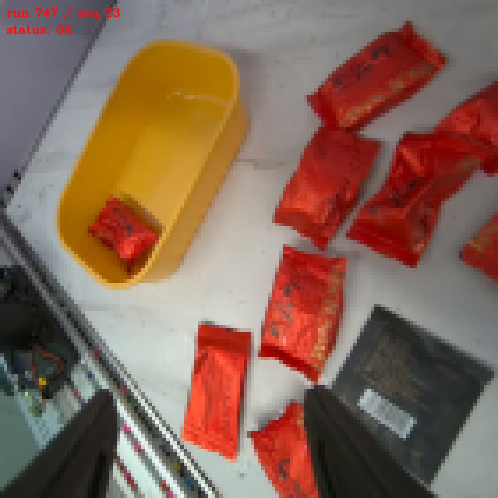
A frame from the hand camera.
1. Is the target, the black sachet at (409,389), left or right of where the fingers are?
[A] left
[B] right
B
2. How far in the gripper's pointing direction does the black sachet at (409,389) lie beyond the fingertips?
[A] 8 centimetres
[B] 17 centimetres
A
